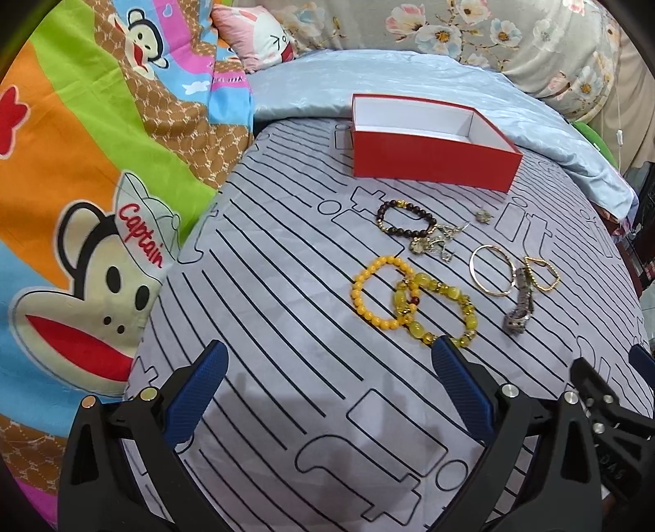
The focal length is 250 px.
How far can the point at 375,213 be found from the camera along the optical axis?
276 mm

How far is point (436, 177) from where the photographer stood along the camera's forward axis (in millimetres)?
282

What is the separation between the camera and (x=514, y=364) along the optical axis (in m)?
0.166

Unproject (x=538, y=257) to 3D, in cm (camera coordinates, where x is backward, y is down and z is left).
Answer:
(-24.2, -1.1, -27.4)

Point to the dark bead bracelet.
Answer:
(405, 221)

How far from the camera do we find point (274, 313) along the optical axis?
200 millimetres

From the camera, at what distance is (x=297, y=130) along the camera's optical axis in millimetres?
427

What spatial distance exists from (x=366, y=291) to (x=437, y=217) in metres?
0.140

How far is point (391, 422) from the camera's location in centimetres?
14.7

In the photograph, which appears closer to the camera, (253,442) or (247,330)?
(253,442)

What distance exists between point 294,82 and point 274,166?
0.458m

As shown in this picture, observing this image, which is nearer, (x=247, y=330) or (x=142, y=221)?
(x=247, y=330)

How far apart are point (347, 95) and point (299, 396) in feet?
1.955

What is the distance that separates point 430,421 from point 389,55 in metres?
1.302

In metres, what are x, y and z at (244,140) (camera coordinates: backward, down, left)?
(-0.409, -0.232, 0.154)

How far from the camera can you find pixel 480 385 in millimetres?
68

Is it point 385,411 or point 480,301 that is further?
point 480,301

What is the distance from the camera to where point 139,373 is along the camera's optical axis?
15.5cm
